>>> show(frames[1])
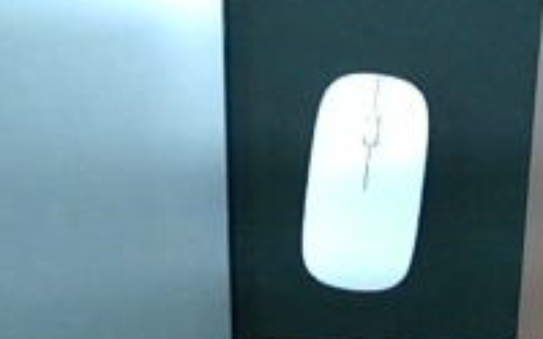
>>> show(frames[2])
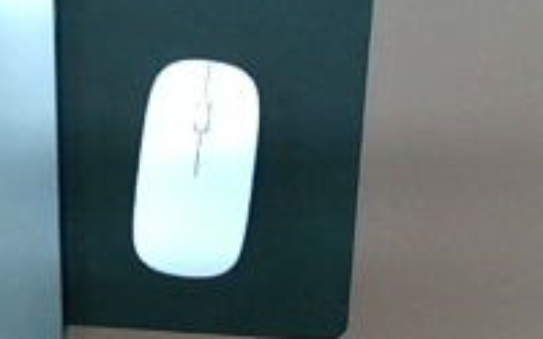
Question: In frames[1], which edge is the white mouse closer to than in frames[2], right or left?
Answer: Right.

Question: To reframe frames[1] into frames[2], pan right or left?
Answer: Right.

